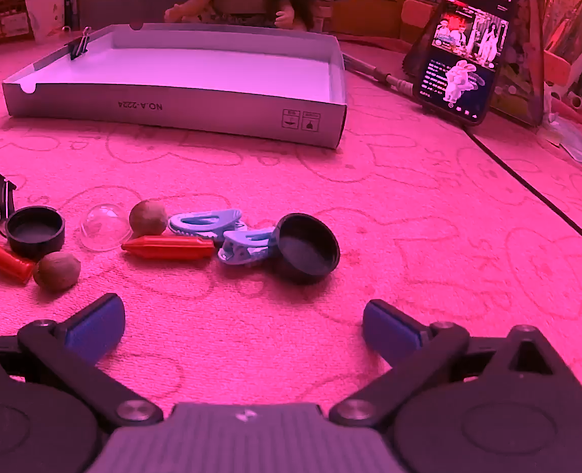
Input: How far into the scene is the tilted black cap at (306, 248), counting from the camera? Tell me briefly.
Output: Roughly 7.1 inches from the viewpoint.
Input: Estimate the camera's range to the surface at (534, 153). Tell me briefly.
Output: Roughly 13.0 inches.
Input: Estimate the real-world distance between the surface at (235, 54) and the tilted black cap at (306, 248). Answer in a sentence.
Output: It's about 13.2 inches.
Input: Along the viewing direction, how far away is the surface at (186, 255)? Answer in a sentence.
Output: Its depth is about 6.9 inches.
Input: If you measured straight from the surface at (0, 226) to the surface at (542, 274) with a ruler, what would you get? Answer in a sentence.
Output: I'd say 12.7 inches.
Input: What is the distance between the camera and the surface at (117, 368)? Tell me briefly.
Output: Roughly 5.3 inches from the viewpoint.
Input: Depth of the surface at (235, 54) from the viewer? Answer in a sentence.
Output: That's 16.4 inches.
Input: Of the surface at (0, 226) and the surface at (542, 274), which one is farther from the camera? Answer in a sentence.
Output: The more distant is the surface at (542, 274).
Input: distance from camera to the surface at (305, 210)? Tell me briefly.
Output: 8.6 inches.
